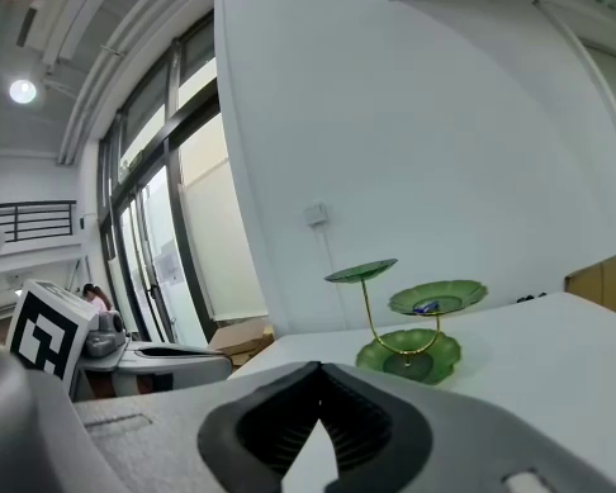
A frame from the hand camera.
(1) Relative to the camera, is the stand at [412, 364] nearer than the spot at [489, 230]? Format: JSON
Solution: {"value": true}
(2) need distance the spot at [199, 208] to the stand at [412, 364]
Measure in millimetres. Roughly is fine. Format: JSON
Solution: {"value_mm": 1724}
(3) Which is nearer in depth, the spot at [162, 336] or the spot at [199, 208]? Format: JSON
Solution: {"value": "spot at [199, 208]"}
(4) The spot at [333, 198] and the spot at [323, 368]: which of them is farther from the lens? Format: JSON
Solution: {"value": "spot at [333, 198]"}
(5) Can you tell how far the spot at [415, 266] is from the camera? Measure in millimetres. Roughly is fine. Format: JSON
Solution: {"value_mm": 681}
(6) Give the depth of the spot at [417, 283] relative to the camera. Measure in millimetres. Roughly is fine. Format: JSON
Solution: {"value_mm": 678}
